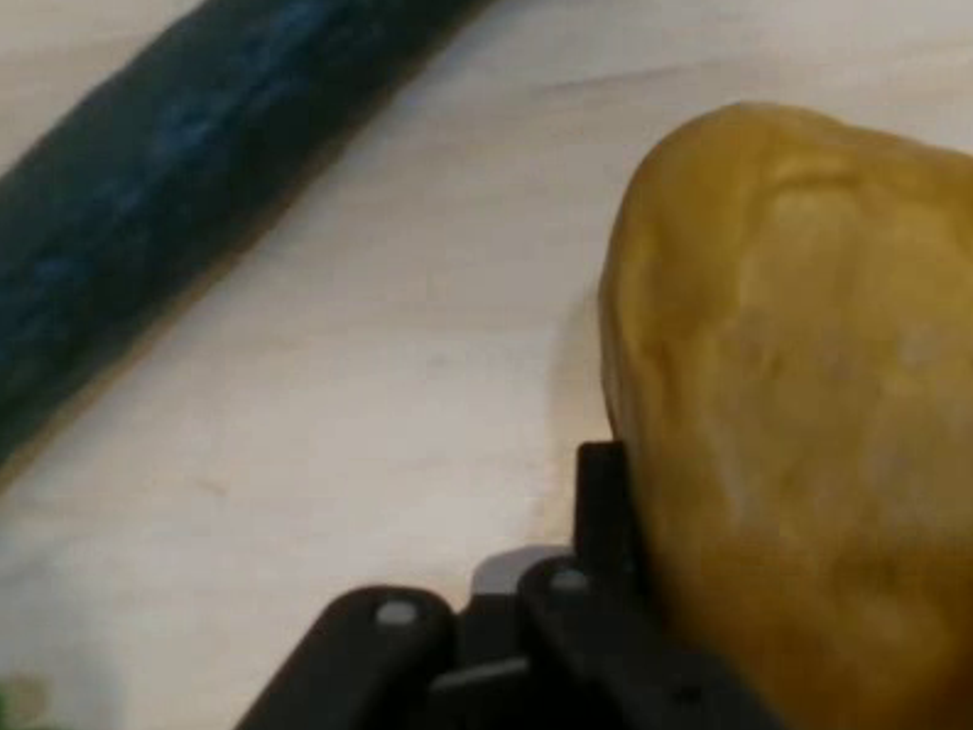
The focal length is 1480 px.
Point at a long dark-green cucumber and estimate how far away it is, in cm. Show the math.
Position in the image: (202, 165)
Edge pixels: (156, 39), (291, 182)
Size in the image = √((291 − 156)² + (182 − 39)²) = 197 px
True size ≈ 3.5 cm
Distance = focal length × true size / size in the image = 1480 × 3.5 / 197 = 26.3 cm
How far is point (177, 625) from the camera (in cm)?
27.8
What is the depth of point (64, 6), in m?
0.308
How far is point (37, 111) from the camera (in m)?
0.303
